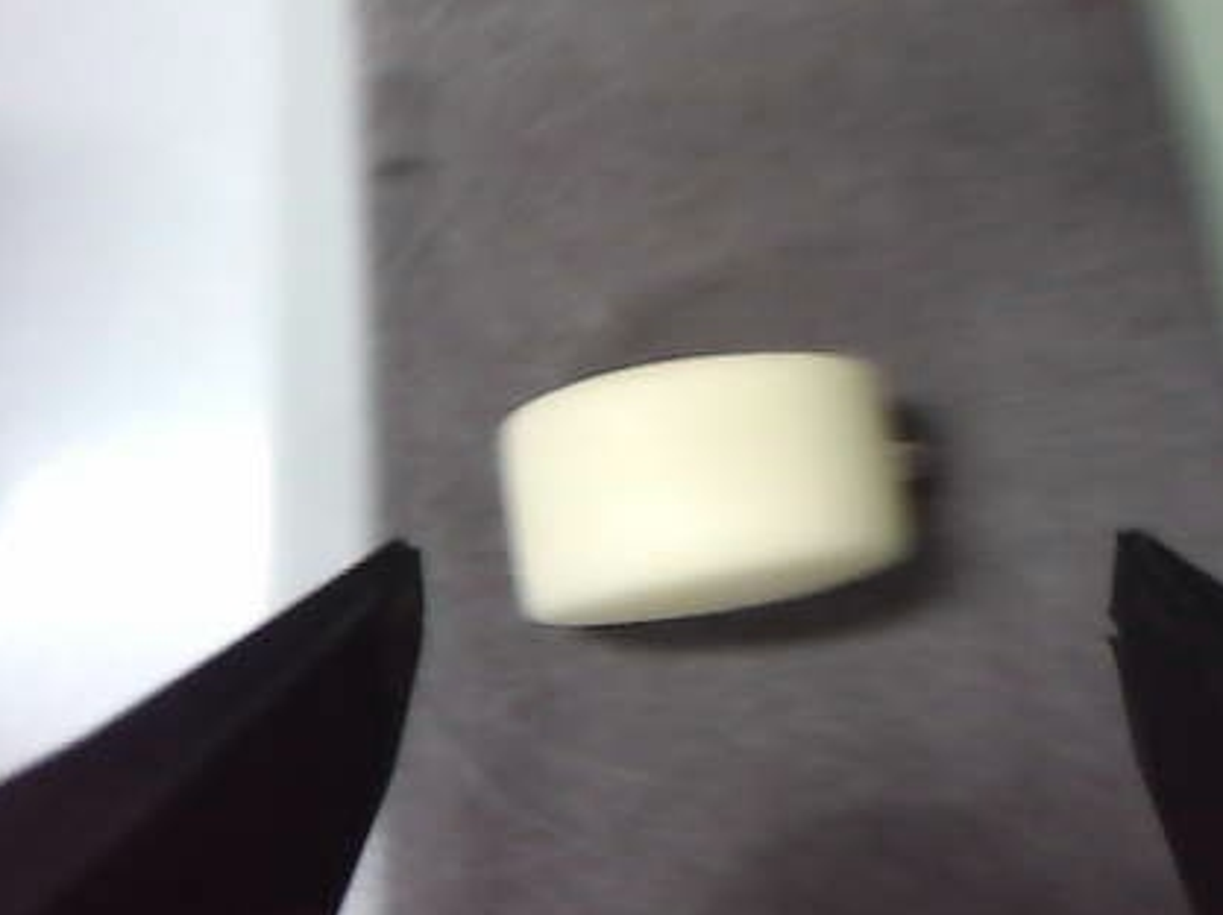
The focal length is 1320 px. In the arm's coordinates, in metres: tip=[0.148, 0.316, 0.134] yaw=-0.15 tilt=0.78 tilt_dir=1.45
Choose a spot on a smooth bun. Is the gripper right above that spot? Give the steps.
Smooth bun: pixel (708, 485)
Where the gripper would land: (781, 693)
Error right in the image: about -0.011 m
Error up in the image: about 0.025 m
Image right, in the arm's axes = (cos(yaw), sin(yaw)) = (cos(-0.15), sin(-0.15)) = (0.989, -0.149)
Image up, in the arm's axes = (-sin(yaw), cos(yaw)) = (0.149, 0.989)
Move = error right * image right + error up * image up = -0.011 * (0.989, -0.149) + 0.025 * (0.149, 0.989) = (-0.007, 0.026) m
New position = tip + move = (0.148, 0.316) + (-0.007, 0.026) = (0.141, 0.342) m
Length of the move = sqrt((-0.007)^2 + 0.026^2) = 0.027 m
Lined up (within 0.02 m)? 0.027 >= 0.02, so no
